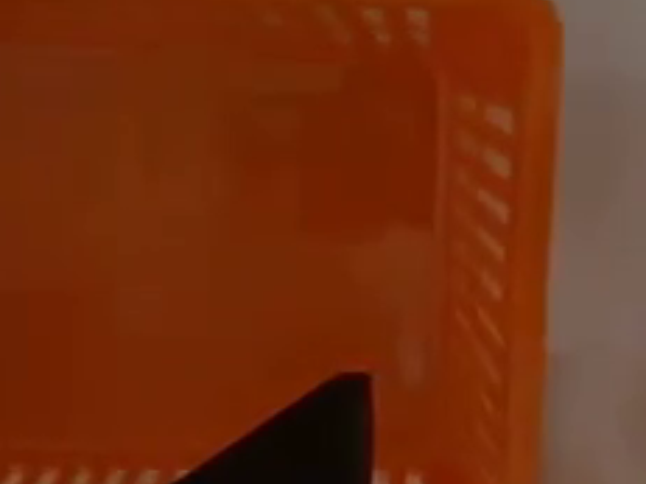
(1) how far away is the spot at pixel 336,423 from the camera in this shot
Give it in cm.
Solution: About 9.0 centimetres from the camera.
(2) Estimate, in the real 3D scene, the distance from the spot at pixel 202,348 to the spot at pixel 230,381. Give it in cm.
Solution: Best guess: 0.9 centimetres.
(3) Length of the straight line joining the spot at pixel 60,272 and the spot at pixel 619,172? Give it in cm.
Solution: It's about 11.5 centimetres.
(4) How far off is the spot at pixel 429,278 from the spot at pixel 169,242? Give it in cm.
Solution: Best guess: 5.3 centimetres.
